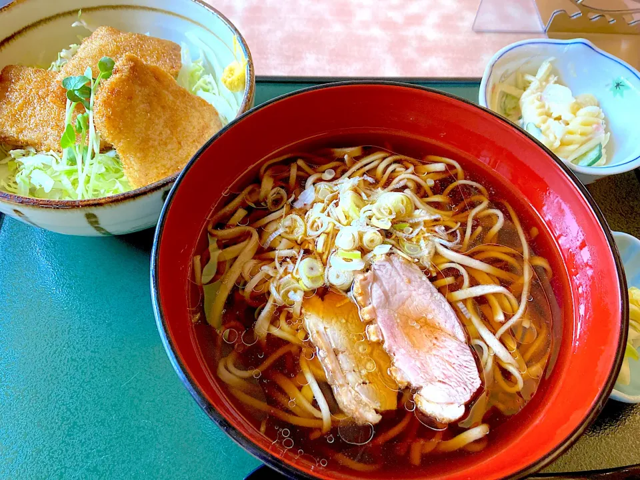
Tell me if the sliced duck meat at (x=419, y=337) would slide into a 0.7in opening without touching the sides. Return a boolean.
Answer:
false
Could you tell me the width of the breaded cutlet slice at (x=151, y=120) (inches)? Answer in a sentence.
Answer:
I'd put it at 2.0in.
How much length does the sliced duck meat at (x=419, y=337) have (inches)? Answer in a sentence.
Answer:
I'd guess 2.7in.
Compute the real length of the broth bubble at (x=356, y=433). (Unit: inches) Tell me briefly.
Answer:
Around 0.5in, longest side.
Estimate how far from the lens the breaded cutlet slice at (x=151, y=120) is. (Unit: inches) Answer in a sentence.
Answer:
The breaded cutlet slice at (x=151, y=120) sits about 10.1in away.
